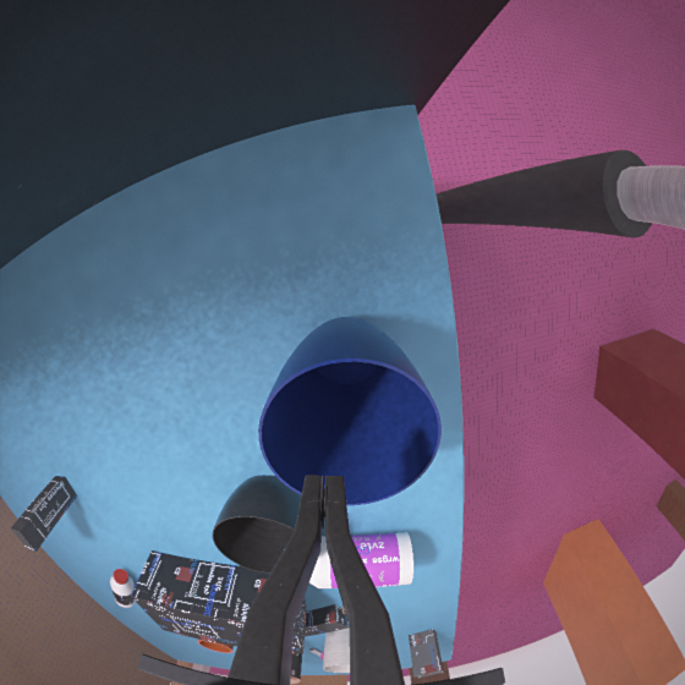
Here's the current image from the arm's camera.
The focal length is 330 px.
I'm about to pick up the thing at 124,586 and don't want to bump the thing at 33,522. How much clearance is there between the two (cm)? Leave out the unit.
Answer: 18.2
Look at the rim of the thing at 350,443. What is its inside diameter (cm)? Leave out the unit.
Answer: 9.2
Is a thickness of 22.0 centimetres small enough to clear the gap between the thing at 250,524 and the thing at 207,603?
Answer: No.
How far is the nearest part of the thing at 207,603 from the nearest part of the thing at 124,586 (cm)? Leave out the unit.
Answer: 8.9
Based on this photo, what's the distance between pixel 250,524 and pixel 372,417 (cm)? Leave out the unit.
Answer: 22.9
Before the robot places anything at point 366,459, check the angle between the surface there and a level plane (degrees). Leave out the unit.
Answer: 86
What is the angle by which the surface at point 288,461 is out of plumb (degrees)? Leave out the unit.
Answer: 1
